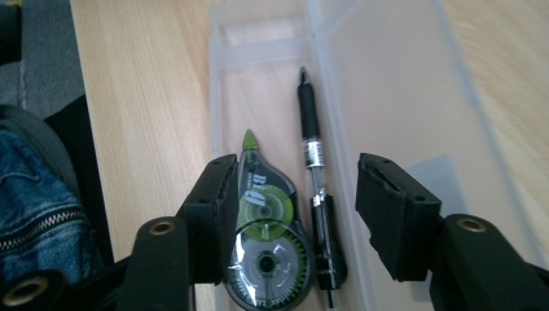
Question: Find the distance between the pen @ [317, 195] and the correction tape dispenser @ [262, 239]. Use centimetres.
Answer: Around 4.0 cm

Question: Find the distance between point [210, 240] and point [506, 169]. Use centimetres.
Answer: Around 18.3 cm

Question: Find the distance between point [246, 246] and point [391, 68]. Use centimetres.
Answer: Around 15.4 cm

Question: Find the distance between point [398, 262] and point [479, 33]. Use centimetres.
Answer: Around 20.8 cm

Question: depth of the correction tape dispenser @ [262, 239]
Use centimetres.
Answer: Around 15.0 cm

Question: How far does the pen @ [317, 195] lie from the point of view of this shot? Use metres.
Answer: Around 0.161 m

